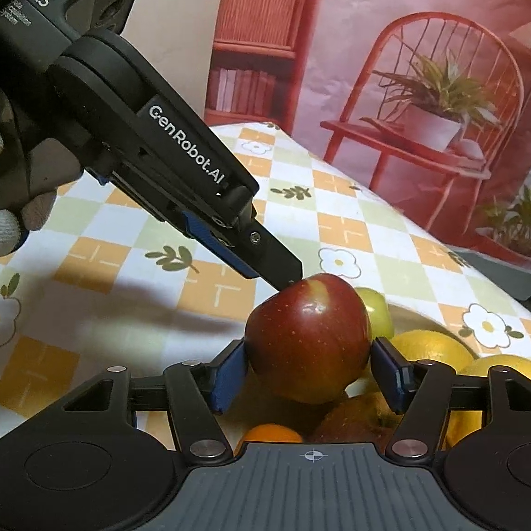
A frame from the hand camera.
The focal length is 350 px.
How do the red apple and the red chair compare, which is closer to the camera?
The red apple.
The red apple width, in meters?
0.051m.
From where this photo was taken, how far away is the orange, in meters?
0.150m.
